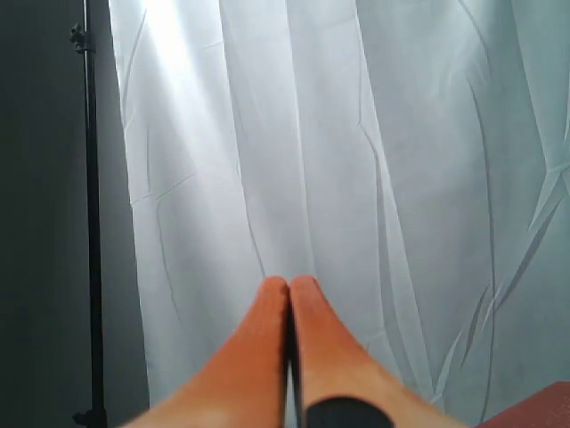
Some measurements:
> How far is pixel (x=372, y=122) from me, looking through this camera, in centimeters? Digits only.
70.6
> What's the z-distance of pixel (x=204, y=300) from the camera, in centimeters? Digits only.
73.5
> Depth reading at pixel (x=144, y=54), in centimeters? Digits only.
72.8
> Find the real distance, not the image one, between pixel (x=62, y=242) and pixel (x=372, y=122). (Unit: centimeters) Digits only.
59.6
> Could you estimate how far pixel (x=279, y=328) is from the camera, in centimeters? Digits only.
8.9
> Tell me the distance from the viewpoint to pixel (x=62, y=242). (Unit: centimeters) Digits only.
81.4
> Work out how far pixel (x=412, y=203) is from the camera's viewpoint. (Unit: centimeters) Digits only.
70.0
